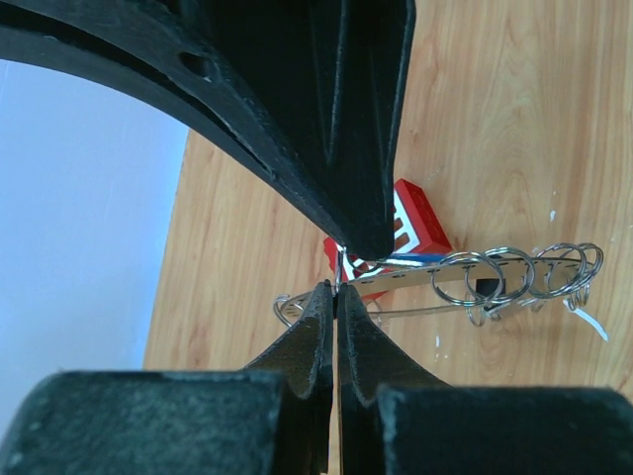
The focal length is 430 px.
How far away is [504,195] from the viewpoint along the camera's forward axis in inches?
12.21

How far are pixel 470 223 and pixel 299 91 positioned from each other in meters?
0.25

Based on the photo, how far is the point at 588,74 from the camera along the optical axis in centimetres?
28.3

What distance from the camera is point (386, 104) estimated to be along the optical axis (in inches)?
5.06

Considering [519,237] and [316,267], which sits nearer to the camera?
[519,237]

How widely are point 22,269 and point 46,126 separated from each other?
0.636 ft

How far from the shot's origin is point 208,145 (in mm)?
647

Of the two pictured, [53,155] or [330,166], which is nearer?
[330,166]

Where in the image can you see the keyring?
(468,277)

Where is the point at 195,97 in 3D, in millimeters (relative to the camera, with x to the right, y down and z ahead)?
(-32, -37, 114)

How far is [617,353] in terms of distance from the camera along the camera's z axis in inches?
9.55

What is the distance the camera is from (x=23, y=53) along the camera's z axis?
104 mm

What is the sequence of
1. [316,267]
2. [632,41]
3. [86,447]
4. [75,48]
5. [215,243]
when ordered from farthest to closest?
[215,243] > [316,267] > [632,41] > [75,48] > [86,447]

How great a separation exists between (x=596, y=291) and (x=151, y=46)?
27.7 cm

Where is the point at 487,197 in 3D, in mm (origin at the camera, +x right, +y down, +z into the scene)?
(131, -31, 320)

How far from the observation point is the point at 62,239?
2.001 feet

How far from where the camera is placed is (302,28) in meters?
0.11

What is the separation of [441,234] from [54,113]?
1.807 feet
